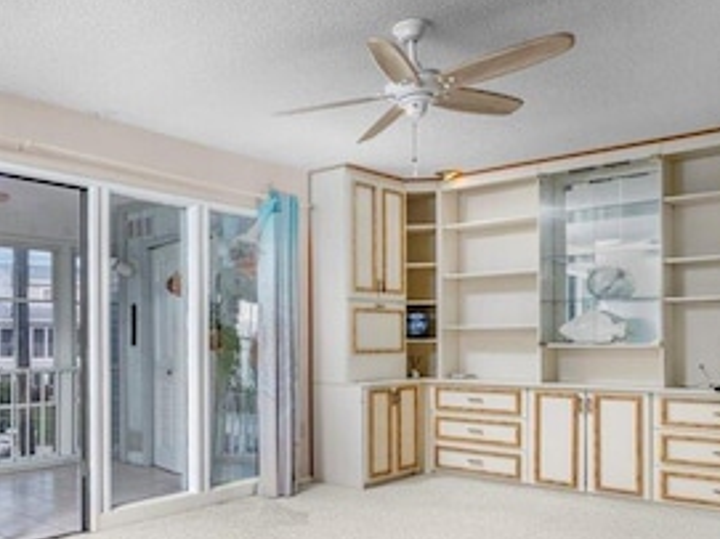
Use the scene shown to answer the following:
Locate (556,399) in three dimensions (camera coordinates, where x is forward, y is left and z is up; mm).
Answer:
(5868, -1402, -1010)

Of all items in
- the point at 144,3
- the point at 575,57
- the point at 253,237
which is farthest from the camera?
the point at 253,237

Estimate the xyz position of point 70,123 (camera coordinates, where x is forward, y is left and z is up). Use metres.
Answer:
(4.26, 1.74, 0.87)

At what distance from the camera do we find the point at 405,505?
5.09 m

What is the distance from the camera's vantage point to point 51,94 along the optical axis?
13.0ft

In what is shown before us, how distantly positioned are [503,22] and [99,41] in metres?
1.79

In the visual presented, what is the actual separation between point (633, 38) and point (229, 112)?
210 centimetres

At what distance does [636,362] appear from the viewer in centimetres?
610

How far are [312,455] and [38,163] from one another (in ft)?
10.4

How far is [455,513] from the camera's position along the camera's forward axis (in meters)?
4.92

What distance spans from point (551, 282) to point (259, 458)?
105 inches

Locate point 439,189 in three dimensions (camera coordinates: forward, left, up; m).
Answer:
(6.73, -0.60, 0.64)

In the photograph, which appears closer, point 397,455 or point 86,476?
point 86,476

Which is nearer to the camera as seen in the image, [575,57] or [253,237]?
[575,57]

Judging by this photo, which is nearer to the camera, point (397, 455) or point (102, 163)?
point (102, 163)

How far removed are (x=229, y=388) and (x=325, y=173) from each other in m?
1.90

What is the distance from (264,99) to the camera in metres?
4.29

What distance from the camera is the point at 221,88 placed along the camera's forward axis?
4075 mm

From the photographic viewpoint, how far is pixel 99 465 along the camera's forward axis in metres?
4.18

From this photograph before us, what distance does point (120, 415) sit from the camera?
6.34 m

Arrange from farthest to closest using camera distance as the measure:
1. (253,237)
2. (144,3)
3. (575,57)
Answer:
(253,237)
(575,57)
(144,3)

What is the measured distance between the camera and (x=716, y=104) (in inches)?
198

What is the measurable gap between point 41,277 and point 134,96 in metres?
2.42
